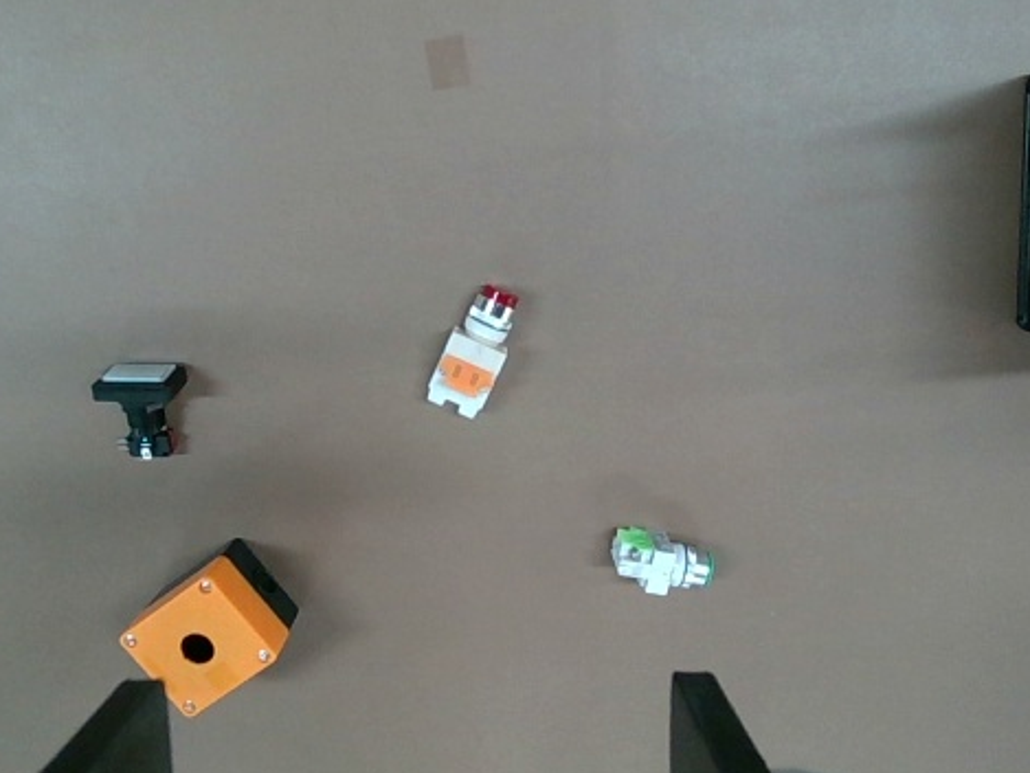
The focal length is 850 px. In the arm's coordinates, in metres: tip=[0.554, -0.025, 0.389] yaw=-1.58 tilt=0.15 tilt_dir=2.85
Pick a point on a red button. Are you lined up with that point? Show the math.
Red button: pixel (473, 356)
Going straight down, the gripper lands at: (487, 335)
Error right in the picture ≈ -0.009 m
Error up in the picture ≈ -0.013 m
Picture right, in the arm's axes = (cos(yaw), sin(yaw)) = (cos(-1.58), sin(-1.58)) = (-0.009, -1.000)
Picture up, in the arm's axes = (-sin(yaw), cos(yaw)) = (1.000, -0.009)
Move = error right * picture right + error up * picture up = -0.009 * (-0.009, -1.000) + (-0.013) * (1.000, -0.009) = (-0.013, 0.009) m
Goal = tip + move = (0.554, -0.025) + (-0.013, 0.009) = (0.541, -0.016) m
Length of the move = sqrt((-0.013)^2 + 0.009^2) = 0.016 m
Lined up (within 0.02 m)? 0.016 < 0.02, so yes
